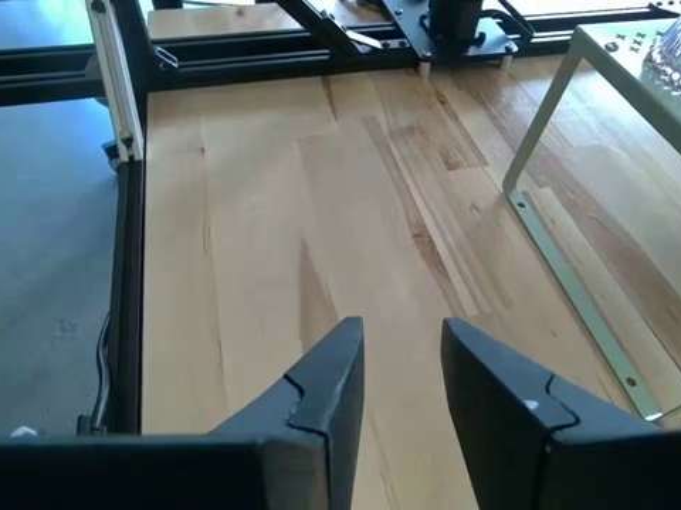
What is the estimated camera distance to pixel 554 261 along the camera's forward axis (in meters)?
0.370

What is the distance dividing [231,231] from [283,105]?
0.588 ft

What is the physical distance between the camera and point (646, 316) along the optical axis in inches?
13.38

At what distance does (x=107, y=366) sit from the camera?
0.309 m

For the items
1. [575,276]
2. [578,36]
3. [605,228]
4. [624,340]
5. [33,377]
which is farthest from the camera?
[33,377]

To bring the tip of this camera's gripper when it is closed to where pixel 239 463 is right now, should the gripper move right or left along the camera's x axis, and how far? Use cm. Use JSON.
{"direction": "left", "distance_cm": 2.5}

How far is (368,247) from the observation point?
0.377 meters

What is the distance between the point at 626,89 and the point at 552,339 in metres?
0.174

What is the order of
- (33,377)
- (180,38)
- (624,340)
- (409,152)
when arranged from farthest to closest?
(33,377)
(180,38)
(409,152)
(624,340)

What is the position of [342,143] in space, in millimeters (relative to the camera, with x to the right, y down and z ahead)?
(3, -111, 458)

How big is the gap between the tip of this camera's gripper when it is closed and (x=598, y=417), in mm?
52

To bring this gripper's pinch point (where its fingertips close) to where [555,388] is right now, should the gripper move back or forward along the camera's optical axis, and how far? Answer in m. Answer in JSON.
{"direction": "back", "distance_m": 0.041}

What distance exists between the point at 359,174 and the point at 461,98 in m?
0.176

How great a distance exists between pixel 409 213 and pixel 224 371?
7.89 inches

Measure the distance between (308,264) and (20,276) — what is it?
1.315 meters

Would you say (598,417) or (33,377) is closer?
(598,417)

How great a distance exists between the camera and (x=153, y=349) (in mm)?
320

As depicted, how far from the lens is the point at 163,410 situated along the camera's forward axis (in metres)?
0.294

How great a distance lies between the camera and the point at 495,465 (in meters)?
0.073

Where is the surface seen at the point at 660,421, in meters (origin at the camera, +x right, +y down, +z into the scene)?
(0.212, 0.111, 0.290)

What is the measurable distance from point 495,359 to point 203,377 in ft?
0.864

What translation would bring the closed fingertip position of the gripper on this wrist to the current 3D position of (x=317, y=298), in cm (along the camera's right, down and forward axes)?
(-3.4, 1.4, 23.8)

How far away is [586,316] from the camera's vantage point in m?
0.338

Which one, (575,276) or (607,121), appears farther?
(607,121)

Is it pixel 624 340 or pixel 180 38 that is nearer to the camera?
pixel 624 340

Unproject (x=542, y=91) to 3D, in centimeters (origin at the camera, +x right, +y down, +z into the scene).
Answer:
(23.7, -19.2, 52.4)

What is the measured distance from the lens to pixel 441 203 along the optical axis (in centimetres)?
40.9
